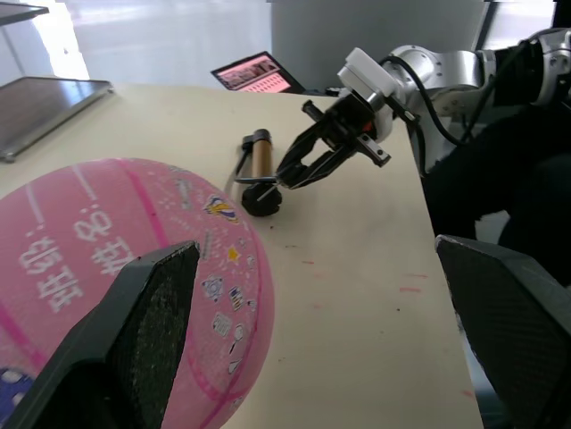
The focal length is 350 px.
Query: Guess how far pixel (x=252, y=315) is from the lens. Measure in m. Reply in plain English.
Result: The photo places pixel (x=252, y=315) at a depth of 0.16 meters.
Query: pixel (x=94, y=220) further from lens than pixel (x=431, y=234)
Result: No
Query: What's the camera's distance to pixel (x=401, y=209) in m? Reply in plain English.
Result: The distance between the camera and pixel (x=401, y=209) comes out to 0.41 meters.
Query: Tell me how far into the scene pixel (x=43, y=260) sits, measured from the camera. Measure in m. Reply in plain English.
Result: From the viewpoint of this photo, pixel (x=43, y=260) is 0.13 meters away.
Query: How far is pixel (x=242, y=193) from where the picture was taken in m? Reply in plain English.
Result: The camera is separated from pixel (x=242, y=193) by 0.39 meters.
